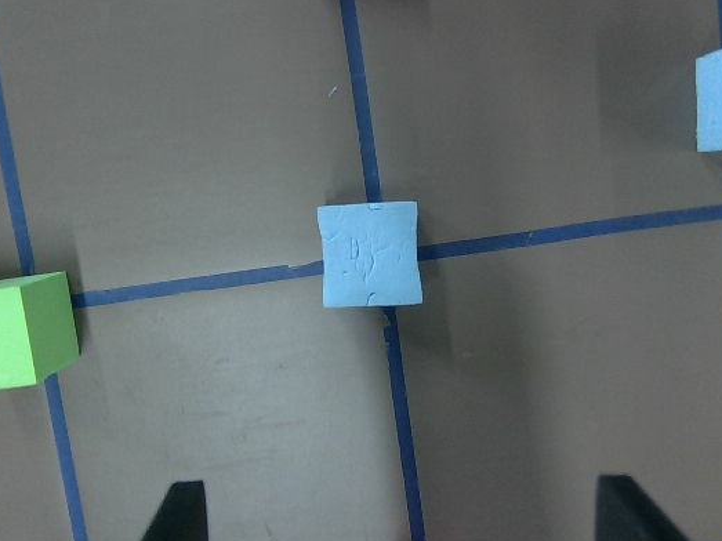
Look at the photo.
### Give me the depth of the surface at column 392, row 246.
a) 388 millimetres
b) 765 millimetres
a

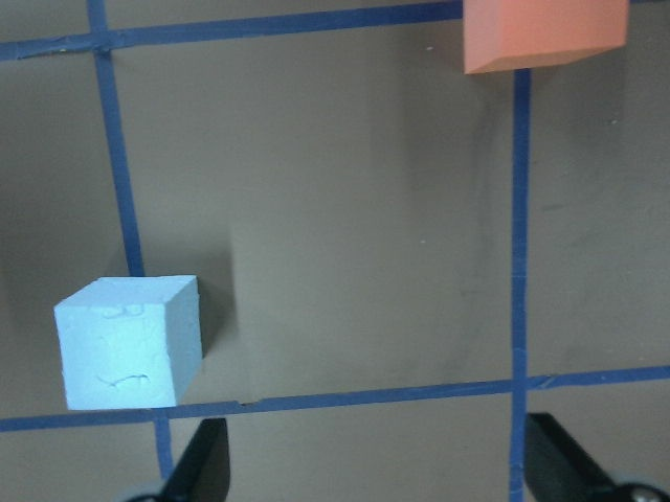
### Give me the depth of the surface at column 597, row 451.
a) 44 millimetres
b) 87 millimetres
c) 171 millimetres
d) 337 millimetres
d

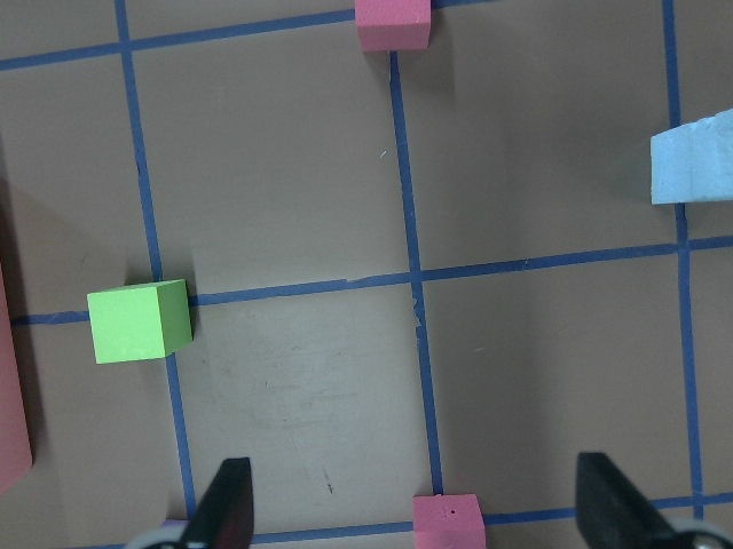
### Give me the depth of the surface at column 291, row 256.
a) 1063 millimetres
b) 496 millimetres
b

